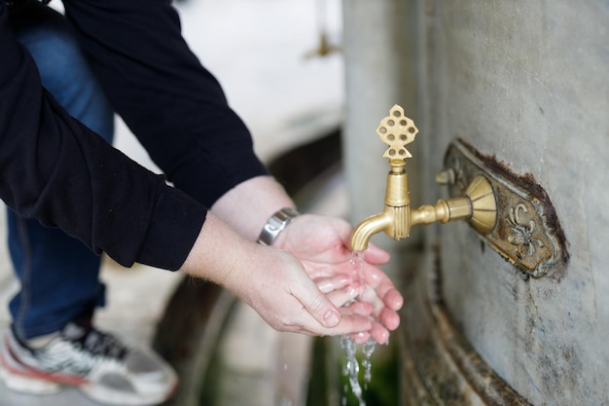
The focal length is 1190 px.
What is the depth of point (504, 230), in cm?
115.8
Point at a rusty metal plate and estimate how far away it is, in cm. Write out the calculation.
Location: (515, 211)
Edge pixels: (454, 141), (556, 265)
Apparent size = sqrt((556 - 454)^2 + (265 - 141)^2) = 161 px
Actual size ≈ 15.2 cm
Depth = focal length * actual size / apparent size = 1190 * 15.2 / 161 = 112.3 cm
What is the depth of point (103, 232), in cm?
114.7
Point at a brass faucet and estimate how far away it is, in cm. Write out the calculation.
Location: (400, 192)
Edge pixels: (388, 176), (491, 229)
Apparent size = sqrt((491 - 388)^2 + (229 - 176)^2) = 116 px
Actual size ≈ 11.5 cm
Depth = focal length * actual size / apparent size = 1190 * 11.5 / 116 = 118.0 cm
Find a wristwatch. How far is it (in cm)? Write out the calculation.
Location: (276, 225)
Edge pixels: (260, 243), (293, 208)
Apparent size = sqrt((293 - 260)^2 + (243 - 208)^2) = 48 px
Actual size ≈ 5.6 cm
Depth = focal length * actual size / apparent size = 1190 * 5.6 / 48 = 138.8 cm
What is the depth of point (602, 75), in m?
0.996
